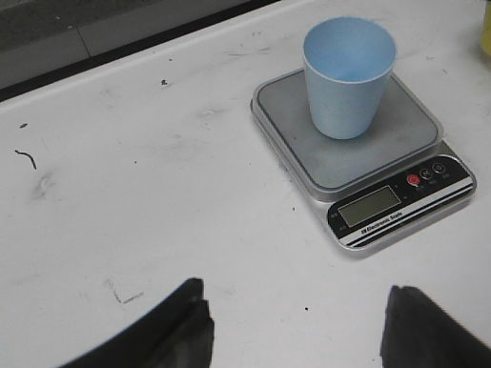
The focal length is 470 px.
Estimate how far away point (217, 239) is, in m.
0.41
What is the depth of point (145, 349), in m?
0.08
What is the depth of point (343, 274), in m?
0.40
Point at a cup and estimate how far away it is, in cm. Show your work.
Position in the image: (348, 51)
Edges: (305, 78), (388, 78)
Span in the image = 388 - 305 = 83 px
Real span ≈ 6.5 cm
Depth = focal length × real span / span in the image = 470 × 6.5 / 83 = 36.8 cm
